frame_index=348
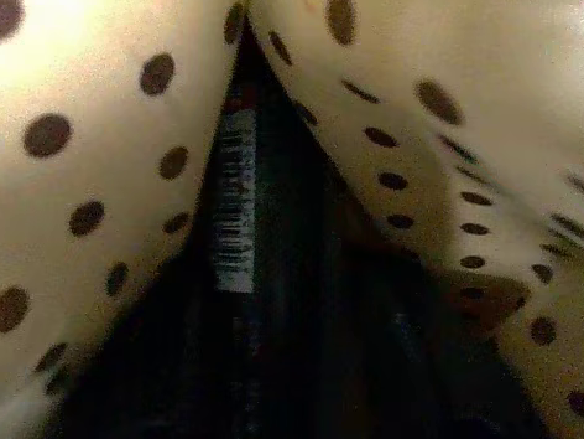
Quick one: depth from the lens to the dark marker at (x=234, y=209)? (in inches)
~2.7 inches
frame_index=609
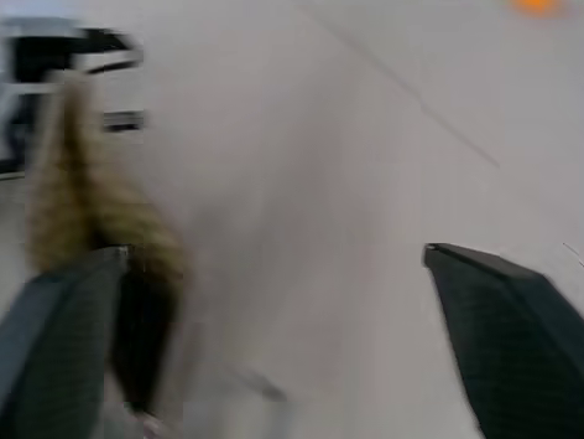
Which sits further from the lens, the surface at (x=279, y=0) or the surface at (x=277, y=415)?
the surface at (x=279, y=0)
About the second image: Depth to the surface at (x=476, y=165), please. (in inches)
~16.3 inches
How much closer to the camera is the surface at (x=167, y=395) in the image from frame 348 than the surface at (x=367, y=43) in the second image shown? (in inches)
18.0 inches
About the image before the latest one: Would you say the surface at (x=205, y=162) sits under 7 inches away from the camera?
yes
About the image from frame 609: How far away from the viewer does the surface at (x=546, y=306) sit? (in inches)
~2.8 inches
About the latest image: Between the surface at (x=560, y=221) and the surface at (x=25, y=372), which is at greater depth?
the surface at (x=560, y=221)
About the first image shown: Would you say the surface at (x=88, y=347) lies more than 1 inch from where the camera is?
yes
